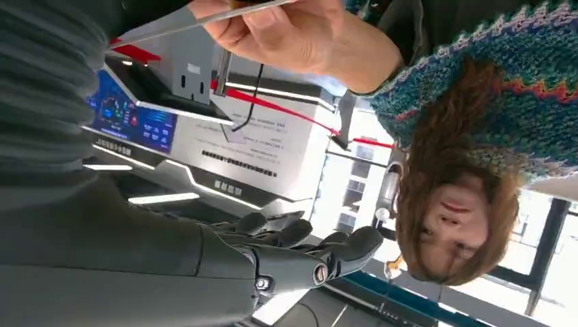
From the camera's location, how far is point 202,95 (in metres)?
1.221
